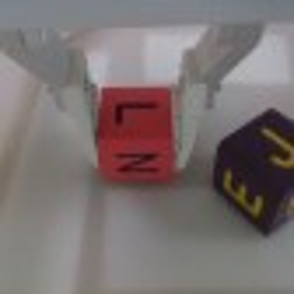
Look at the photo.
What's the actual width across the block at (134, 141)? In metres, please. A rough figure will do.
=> Best guess: 0.03 metres.
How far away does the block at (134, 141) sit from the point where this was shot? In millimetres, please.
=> Estimated at 161 millimetres.
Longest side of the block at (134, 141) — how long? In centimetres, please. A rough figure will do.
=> I'd guess 5 centimetres.
